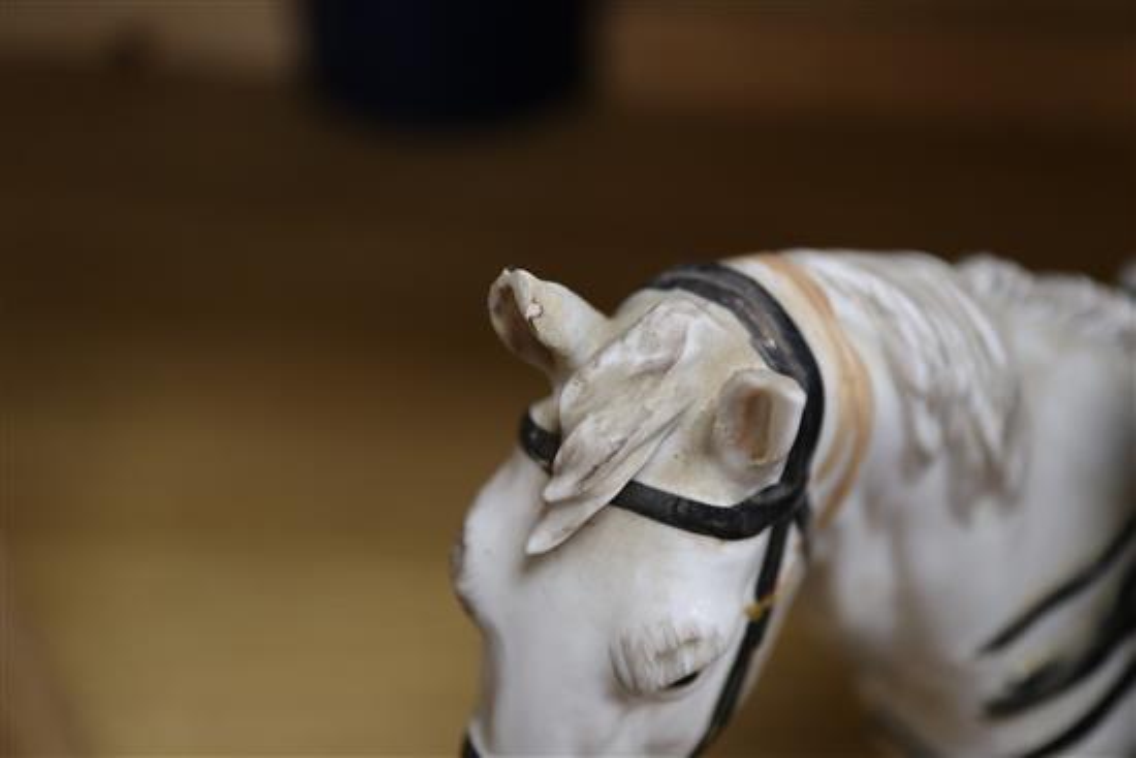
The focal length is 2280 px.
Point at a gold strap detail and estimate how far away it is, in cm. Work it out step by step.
Location: (845, 387)
Endpoints: (787, 259), (835, 515)
Span in the image = sqrt((835 - 787)^2 + (515 - 259)^2) = 260 px
Physical span ≈ 2.2 cm
Distance from the camera = focal length * physical span / span in the image = 2280 * 2.2 / 260 = 19.3 cm
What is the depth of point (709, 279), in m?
0.188
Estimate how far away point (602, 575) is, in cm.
17.8
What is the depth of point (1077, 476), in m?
0.221
